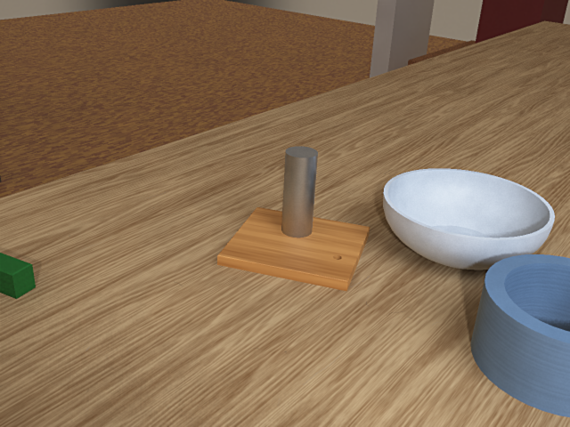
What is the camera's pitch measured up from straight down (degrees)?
64 degrees.
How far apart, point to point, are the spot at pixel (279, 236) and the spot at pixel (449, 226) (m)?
0.154 meters.
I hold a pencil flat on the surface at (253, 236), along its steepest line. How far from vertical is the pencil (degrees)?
90 degrees.
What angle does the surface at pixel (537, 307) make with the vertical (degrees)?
0 degrees.
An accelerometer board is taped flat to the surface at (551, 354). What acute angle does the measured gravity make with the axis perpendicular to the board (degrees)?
90 degrees.
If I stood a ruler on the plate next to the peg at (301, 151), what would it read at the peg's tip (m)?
0.068 meters.
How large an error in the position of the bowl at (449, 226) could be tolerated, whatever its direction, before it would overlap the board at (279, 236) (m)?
0.018 meters.
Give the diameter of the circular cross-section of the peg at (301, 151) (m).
0.025 meters.
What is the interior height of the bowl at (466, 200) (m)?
0.041 meters.
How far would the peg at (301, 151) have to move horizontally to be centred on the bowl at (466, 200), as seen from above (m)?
0.133 meters.
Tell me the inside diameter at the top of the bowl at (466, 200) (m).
0.125 meters.
